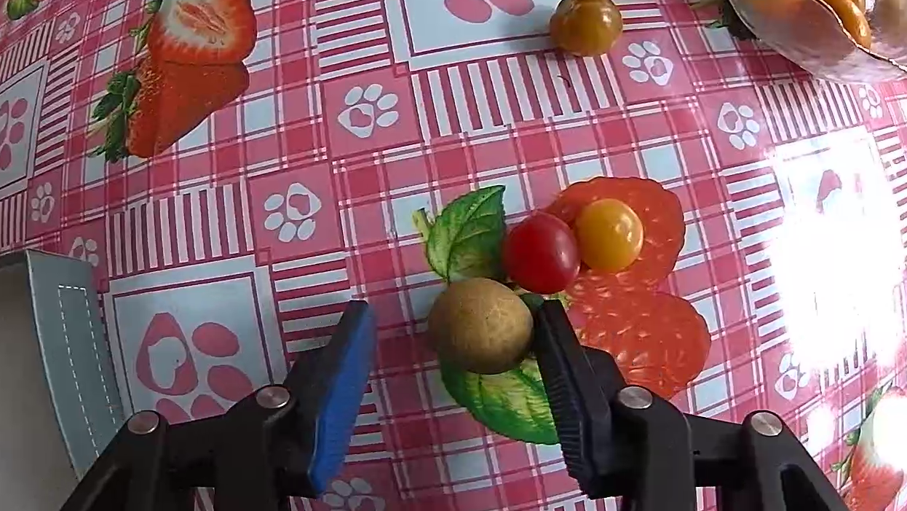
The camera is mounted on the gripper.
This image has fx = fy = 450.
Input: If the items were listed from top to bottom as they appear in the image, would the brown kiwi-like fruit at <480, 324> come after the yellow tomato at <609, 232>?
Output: yes
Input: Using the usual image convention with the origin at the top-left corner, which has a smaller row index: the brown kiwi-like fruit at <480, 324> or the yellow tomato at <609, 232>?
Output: the yellow tomato
